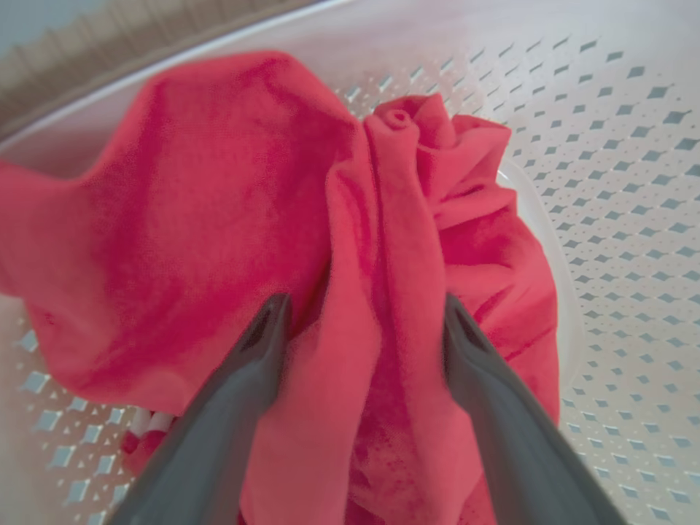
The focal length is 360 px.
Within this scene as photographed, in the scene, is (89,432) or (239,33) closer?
(239,33)

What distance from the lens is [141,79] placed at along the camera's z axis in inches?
3.16

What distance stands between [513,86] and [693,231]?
0.098 m

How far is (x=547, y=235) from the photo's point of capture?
0.667 ft

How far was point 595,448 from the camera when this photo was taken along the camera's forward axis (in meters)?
0.177

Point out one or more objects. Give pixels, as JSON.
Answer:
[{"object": "clothing", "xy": [195, 218]}]

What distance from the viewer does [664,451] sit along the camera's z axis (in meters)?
0.153

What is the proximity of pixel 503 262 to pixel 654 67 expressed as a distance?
92 millimetres

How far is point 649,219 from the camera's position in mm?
152

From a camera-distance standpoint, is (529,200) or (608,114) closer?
(608,114)

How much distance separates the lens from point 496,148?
12.8 centimetres

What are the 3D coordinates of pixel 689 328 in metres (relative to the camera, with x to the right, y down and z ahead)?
(0.156, 0.031, 0.152)

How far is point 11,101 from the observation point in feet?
0.241

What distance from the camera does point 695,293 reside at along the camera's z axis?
0.145 m

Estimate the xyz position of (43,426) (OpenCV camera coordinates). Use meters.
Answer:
(-0.107, 0.057, 0.126)

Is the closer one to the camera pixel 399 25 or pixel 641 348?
pixel 399 25

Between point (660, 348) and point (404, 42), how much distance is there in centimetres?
18.6

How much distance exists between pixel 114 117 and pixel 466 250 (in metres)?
0.110
